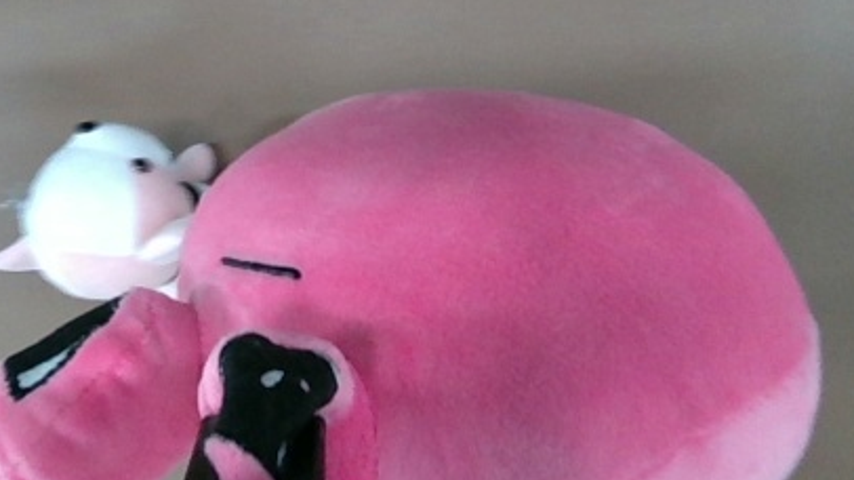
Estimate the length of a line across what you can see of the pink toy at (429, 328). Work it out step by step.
True size ≈ 16.1 cm
Endpoints: (126, 301), (817, 363)
Size in the image = √((817 - 126)² + (363 - 301)²) = 694 px
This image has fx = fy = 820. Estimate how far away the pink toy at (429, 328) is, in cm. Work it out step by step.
Distance from the camera = focal length × true size / size in the image = 820 × 16.1 / 694 = 19.0 cm
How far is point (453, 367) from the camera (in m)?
0.173
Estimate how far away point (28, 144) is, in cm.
74.6
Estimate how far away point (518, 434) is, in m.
0.167
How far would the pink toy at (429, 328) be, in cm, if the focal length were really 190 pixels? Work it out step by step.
Distance from the camera = focal length × true size / size in the image = 190 × 16.1 / 694 = 4.4 cm
